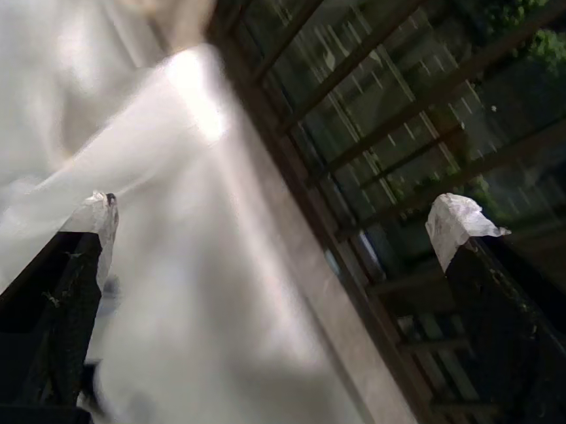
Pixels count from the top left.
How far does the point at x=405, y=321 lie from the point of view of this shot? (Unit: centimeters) Roughly 84.8cm.
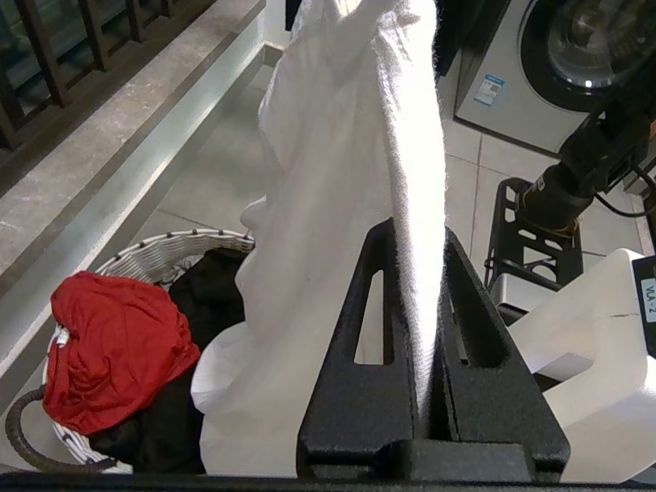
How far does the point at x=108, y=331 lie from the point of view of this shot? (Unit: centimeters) Roughly 57.7cm.
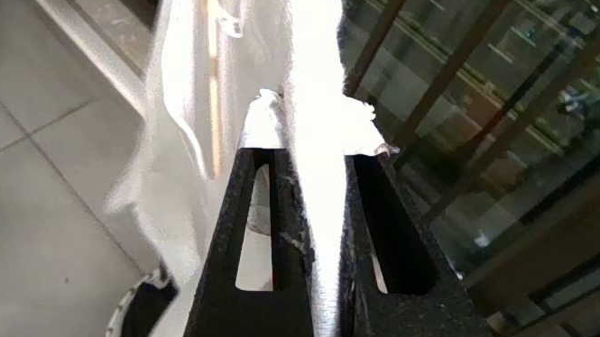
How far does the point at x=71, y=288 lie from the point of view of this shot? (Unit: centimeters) Roughly 130.0cm.
